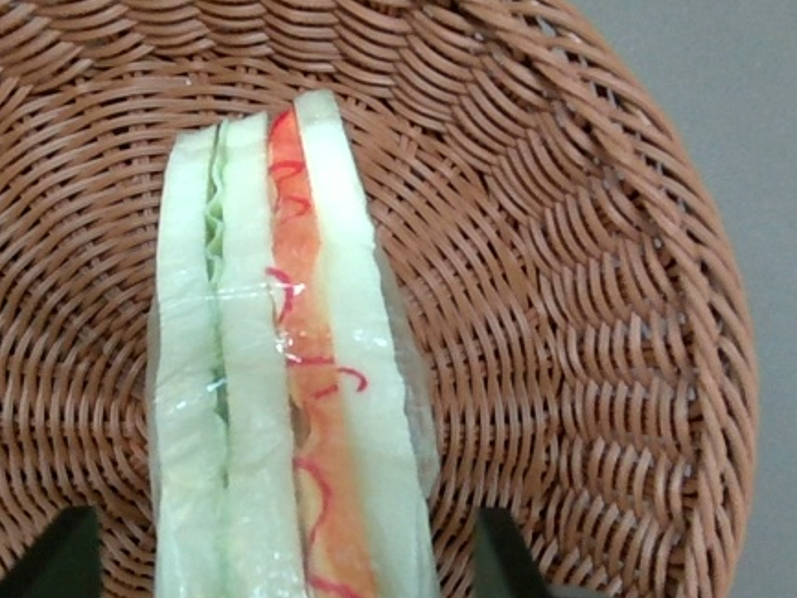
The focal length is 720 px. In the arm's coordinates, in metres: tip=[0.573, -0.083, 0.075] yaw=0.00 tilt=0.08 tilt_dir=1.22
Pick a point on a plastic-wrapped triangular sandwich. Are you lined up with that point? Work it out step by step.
Plastic-wrapped triangular sandwich: pixel (286, 457)
Where the gripper would land: (292, 526)
Error right in the picture ≈ 0.001 m
Error up in the picture ≈ 0.027 m
Picture right, in the arm's axes = (cos(yaw), sin(yaw)) = (cos(0.00), sin(0.00)) = (1.000, 0.000)
Picture up, in the arm's axes = (-sin(yaw), cos(yaw)) = (0.000, 1.000)
Move = error right · picture right + error up · picture up = 0.001 · (1.000, 0.000) + 0.027 · (0.000, 1.000) = (0.001, 0.027) m
Goal = tip + move = (0.573, -0.083) + (0.001, 0.027) = (0.574, -0.056) m
Distance to move = √(0.001² + 0.027²) = 0.027 m
Lined up (within 0.02 m)? 0.027 ≥ 0.02, so no
